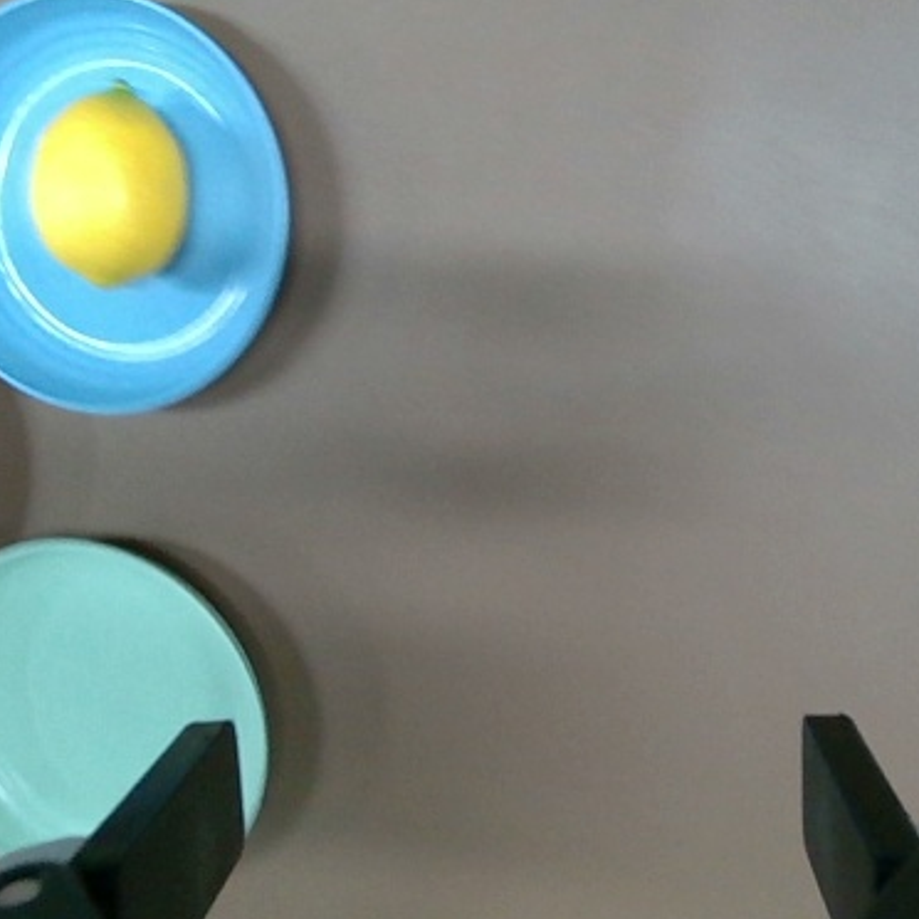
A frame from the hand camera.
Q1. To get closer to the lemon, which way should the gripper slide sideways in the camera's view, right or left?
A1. left

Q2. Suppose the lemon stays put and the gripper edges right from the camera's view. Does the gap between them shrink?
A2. no

